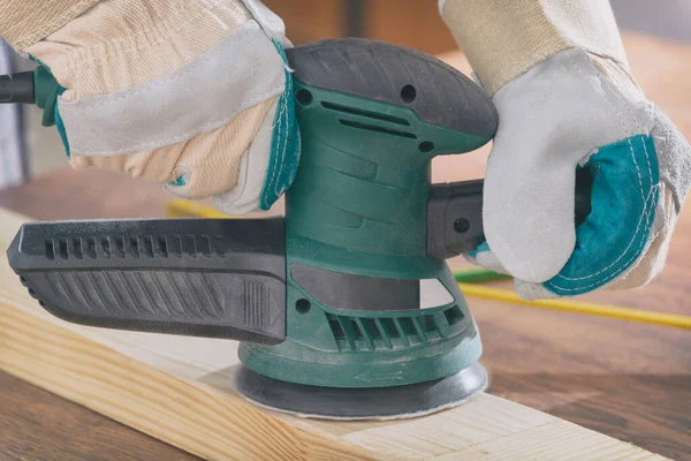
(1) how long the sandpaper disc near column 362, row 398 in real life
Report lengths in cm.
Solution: 12.2 centimetres
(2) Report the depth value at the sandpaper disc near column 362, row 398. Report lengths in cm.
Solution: 78.9 centimetres
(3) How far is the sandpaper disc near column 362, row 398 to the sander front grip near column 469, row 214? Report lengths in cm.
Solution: 10.7 centimetres
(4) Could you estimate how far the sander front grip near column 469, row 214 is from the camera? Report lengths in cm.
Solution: 79.0 centimetres
